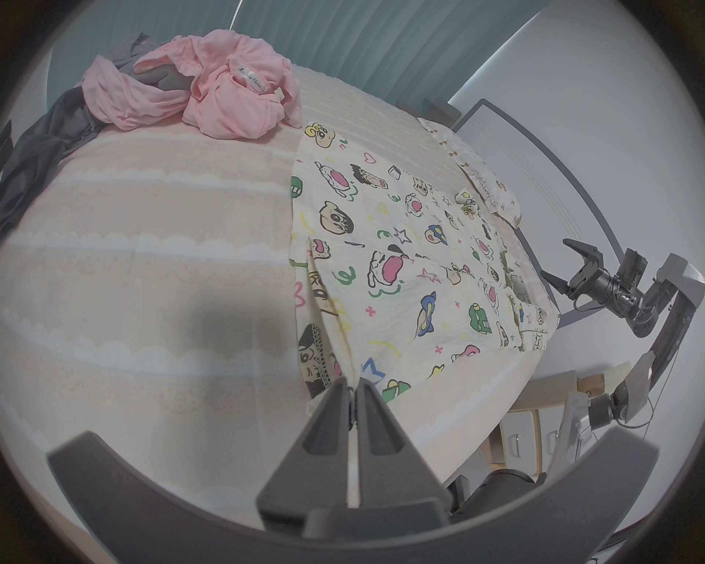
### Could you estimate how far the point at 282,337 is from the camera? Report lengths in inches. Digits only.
4.5

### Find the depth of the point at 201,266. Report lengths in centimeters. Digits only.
10.8

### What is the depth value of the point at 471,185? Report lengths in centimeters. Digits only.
66.8

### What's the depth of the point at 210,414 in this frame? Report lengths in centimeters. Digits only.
7.5

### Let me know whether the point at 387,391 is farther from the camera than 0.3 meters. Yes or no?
no

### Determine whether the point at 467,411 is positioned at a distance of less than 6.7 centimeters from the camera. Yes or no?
no

